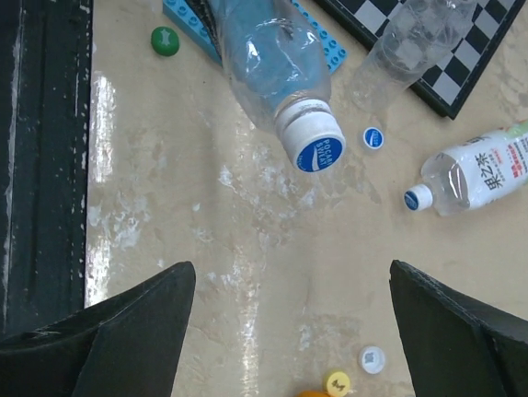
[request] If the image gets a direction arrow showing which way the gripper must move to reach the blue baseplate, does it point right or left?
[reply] right
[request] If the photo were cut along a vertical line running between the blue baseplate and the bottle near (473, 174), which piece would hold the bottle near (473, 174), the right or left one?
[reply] right
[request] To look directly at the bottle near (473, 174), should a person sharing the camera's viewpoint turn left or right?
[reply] right
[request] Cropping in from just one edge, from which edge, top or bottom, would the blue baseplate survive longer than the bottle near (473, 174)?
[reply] bottom
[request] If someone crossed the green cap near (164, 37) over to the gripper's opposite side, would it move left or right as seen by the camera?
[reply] right
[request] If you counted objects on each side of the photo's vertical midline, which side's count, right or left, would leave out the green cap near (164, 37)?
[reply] right
